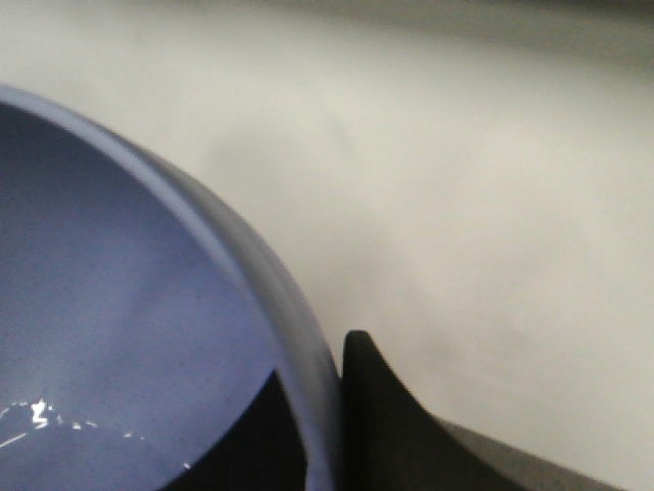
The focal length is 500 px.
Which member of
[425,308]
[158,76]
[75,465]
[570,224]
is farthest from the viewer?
[425,308]

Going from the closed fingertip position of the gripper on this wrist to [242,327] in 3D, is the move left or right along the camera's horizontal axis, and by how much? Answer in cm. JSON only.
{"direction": "left", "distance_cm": 2.6}

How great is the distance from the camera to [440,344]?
1.189 ft

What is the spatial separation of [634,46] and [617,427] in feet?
0.838

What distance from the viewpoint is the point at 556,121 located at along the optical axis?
0.871ft

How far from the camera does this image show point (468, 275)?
0.327 m

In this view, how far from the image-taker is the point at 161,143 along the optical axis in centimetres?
34.1

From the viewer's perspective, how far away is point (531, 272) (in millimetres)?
314

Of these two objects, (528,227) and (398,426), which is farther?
(528,227)

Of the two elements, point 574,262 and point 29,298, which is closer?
point 29,298

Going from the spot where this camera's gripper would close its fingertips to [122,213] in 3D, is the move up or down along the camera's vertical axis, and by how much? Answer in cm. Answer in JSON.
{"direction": "up", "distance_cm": 3.8}

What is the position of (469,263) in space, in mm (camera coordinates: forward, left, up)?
(323, -89, -18)

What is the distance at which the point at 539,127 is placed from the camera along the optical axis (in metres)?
0.269

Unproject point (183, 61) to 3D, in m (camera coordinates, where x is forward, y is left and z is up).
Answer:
(0.306, 0.090, 0.105)

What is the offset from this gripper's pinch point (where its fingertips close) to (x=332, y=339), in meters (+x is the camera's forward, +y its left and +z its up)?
(0.276, -0.001, -0.050)

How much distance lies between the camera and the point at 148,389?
0.143 metres

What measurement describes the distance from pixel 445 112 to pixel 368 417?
23.0cm

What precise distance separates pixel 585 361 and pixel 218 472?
0.330 meters

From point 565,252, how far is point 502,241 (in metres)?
0.036

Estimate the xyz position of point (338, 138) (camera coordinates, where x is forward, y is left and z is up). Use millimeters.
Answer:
(304, -5, 59)

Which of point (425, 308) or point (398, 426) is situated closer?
point (398, 426)

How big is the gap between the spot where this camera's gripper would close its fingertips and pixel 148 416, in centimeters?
6.0

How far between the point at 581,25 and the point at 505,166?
78 millimetres

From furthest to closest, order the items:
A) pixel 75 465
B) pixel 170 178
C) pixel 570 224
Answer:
1. pixel 570 224
2. pixel 75 465
3. pixel 170 178

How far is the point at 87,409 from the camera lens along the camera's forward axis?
0.140 meters

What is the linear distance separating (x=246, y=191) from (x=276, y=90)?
0.076 m

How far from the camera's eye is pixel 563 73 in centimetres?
25.3
